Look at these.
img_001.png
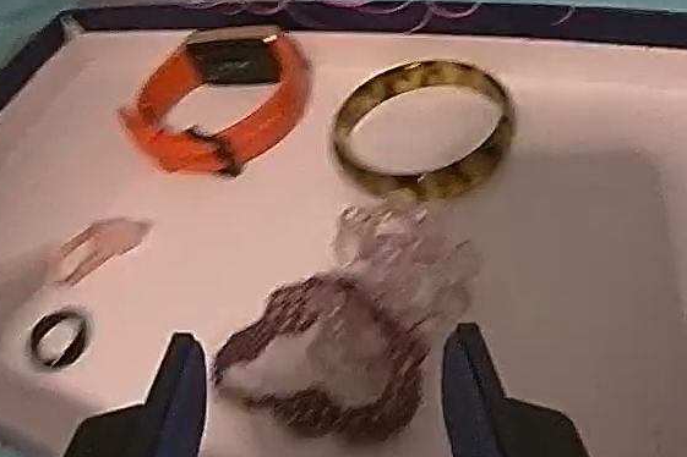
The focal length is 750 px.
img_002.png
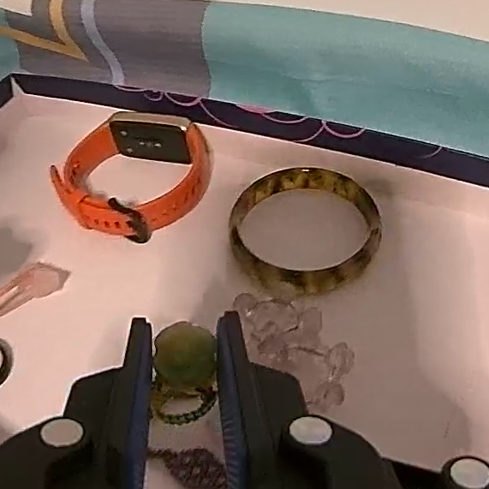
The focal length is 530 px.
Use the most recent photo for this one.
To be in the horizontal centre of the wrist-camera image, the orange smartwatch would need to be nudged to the right.
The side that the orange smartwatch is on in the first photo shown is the left.
